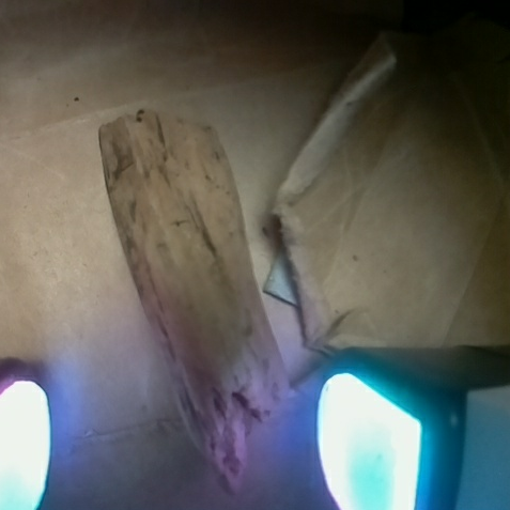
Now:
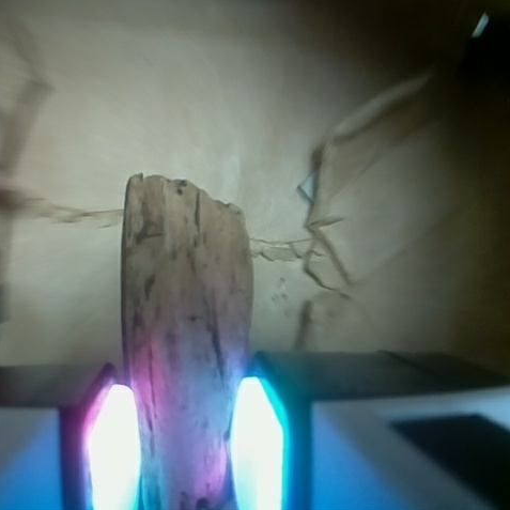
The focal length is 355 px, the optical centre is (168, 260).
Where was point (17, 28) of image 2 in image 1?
out of view
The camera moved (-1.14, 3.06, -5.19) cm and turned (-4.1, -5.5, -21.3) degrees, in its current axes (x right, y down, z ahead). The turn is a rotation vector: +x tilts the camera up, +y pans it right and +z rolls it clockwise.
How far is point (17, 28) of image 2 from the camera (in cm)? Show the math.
Same point in image 1: out of view, so can't triangulate
Depth ≈ 10.6 cm
